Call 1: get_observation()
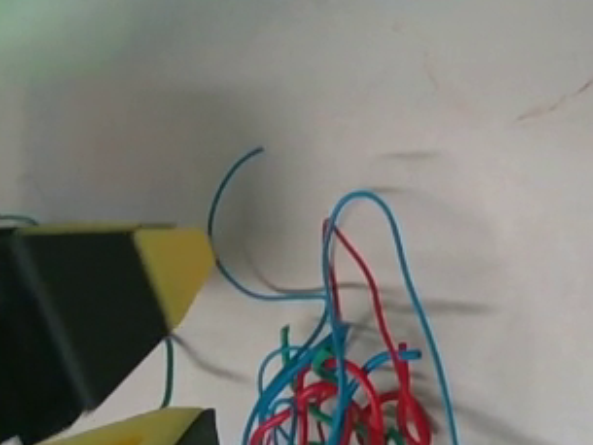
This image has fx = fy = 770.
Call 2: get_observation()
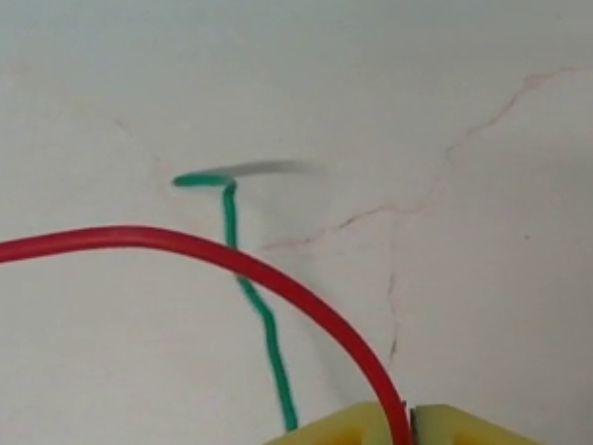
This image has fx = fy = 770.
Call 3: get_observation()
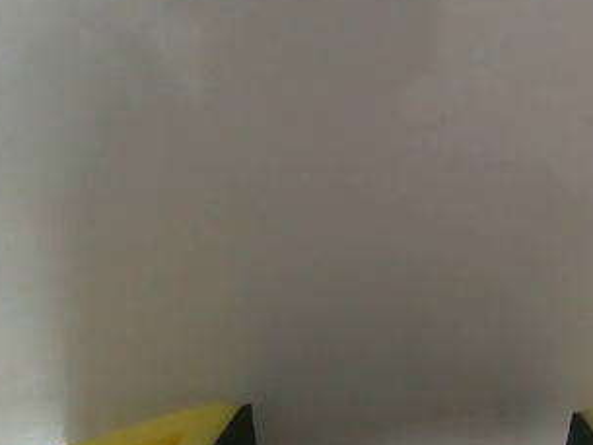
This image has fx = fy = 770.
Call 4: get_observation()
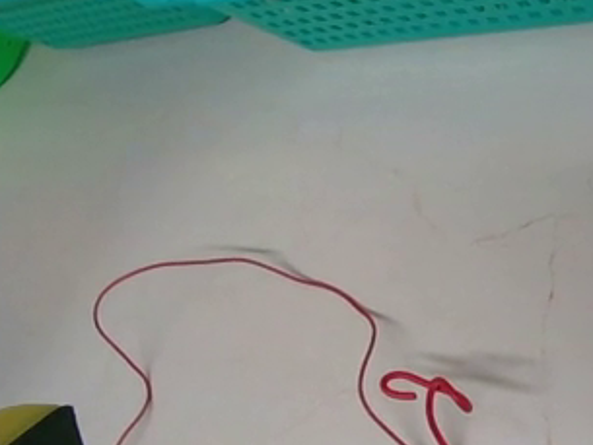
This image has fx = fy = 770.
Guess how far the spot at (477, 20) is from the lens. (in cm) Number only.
35.1
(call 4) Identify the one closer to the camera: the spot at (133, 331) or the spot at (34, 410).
spot at (34, 410)
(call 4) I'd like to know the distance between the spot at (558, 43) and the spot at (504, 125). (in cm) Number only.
4.7
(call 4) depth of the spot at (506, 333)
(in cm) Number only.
30.6
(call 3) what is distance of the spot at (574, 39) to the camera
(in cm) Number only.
8.2
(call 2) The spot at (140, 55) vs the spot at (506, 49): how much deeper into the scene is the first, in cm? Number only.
4.5
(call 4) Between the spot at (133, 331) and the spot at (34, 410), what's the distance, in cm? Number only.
35.8
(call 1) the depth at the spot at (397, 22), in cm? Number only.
26.3
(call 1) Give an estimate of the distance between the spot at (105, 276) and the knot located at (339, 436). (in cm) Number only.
9.0
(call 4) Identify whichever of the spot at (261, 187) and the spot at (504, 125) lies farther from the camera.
spot at (261, 187)
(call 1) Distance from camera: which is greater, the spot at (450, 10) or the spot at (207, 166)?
spot at (207, 166)
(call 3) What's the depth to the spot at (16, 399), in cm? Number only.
9.6
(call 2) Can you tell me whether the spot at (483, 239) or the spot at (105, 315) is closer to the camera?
spot at (483, 239)
